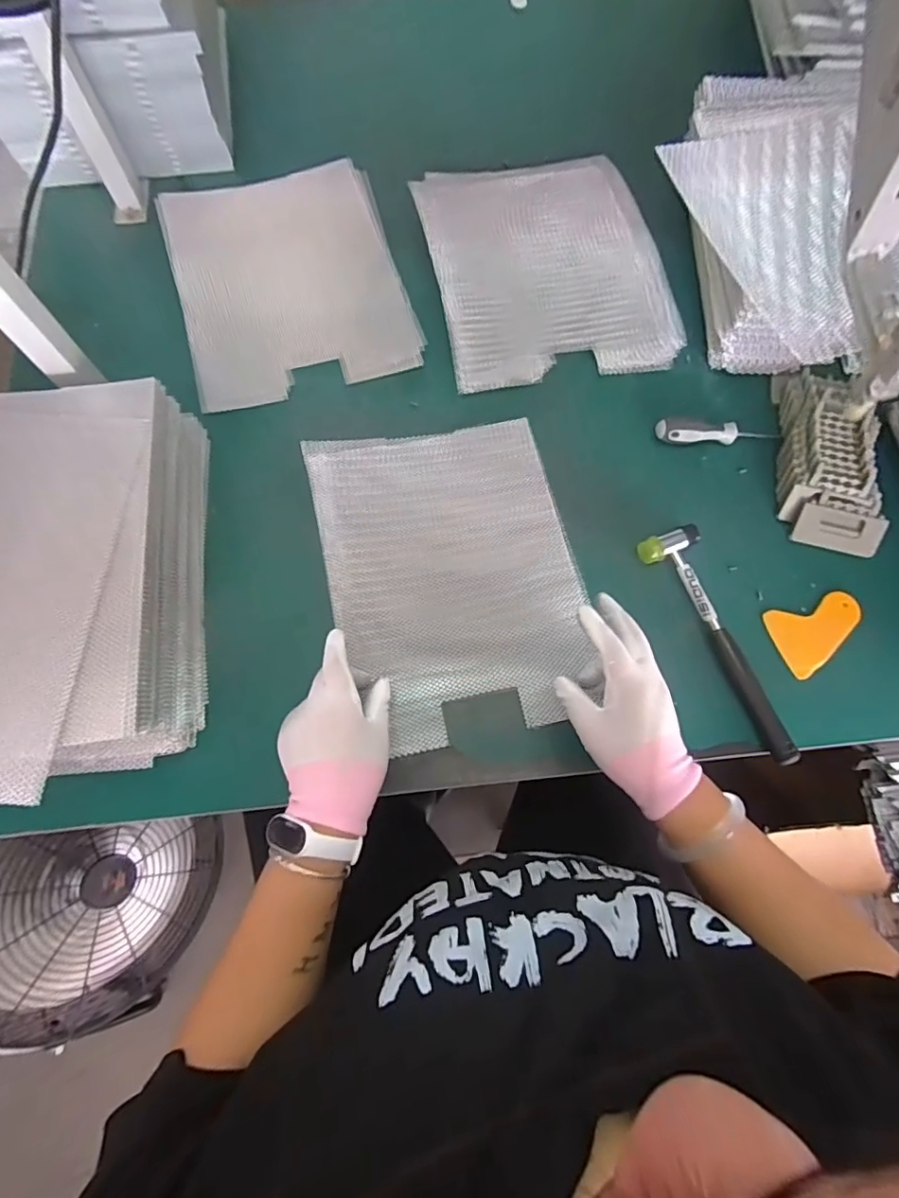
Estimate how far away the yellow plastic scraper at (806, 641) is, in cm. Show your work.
Endpoints: (776, 650), (861, 608)
Real span ≈ 9.7 cm
Span in the image = sqrt((861 - 776)^2 + (650 - 608)^2) = 95 px
Focal length ≈ 530 px
Depth = focal length * real span / span in the image = 530 * 9.7 / 95 = 54.1 cm
